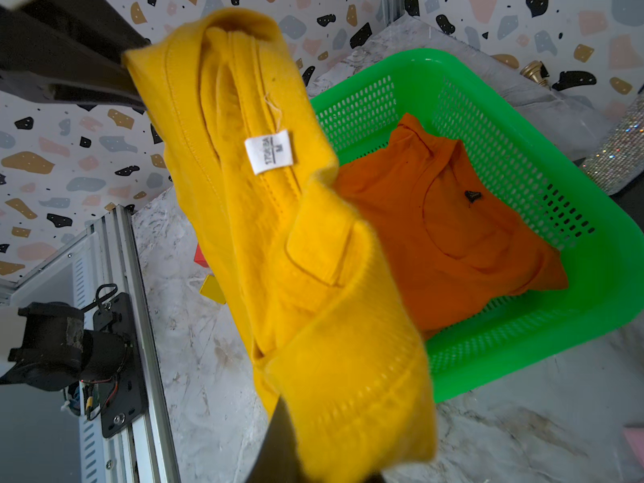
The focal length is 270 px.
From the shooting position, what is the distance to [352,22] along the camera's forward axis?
57.0 cm

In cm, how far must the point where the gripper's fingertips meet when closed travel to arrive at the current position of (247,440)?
31.2

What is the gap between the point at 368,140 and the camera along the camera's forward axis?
17.39 inches

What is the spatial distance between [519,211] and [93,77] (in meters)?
0.386

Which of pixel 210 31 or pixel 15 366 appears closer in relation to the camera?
pixel 210 31

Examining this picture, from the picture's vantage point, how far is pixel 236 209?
0.104 m

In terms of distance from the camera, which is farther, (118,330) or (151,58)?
(118,330)

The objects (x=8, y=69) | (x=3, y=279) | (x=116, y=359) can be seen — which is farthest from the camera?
(x=3, y=279)

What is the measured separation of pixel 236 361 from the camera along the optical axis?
0.378 metres

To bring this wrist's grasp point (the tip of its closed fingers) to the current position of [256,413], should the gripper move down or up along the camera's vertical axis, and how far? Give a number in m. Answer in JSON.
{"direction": "down", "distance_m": 0.154}

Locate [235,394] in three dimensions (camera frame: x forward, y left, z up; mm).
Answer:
(360, 116, -190)

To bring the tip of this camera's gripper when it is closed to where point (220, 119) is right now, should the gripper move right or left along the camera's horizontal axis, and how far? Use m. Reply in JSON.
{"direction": "left", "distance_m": 0.041}

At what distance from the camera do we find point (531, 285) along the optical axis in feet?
0.895

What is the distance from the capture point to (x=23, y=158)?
0.451 metres

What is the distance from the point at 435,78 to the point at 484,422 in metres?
0.390

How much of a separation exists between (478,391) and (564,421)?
7.3cm

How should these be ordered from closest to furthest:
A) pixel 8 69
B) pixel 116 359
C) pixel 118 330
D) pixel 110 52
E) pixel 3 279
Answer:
pixel 8 69 → pixel 110 52 → pixel 116 359 → pixel 118 330 → pixel 3 279

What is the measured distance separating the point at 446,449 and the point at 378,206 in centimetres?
26.6

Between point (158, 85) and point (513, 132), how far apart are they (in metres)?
0.330

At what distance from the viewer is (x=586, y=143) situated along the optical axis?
1.183ft

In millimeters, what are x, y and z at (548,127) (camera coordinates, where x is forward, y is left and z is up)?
(384, -316, 148)

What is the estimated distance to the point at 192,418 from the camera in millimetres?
363

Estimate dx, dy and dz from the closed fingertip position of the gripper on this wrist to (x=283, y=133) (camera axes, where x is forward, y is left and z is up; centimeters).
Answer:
(1.5, 1.4, 9.1)

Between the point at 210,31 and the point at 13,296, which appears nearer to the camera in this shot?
the point at 210,31

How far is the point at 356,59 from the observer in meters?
0.559

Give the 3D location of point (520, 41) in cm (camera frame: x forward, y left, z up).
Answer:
(43.8, -31.7, 29.9)

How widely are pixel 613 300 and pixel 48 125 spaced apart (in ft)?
2.467
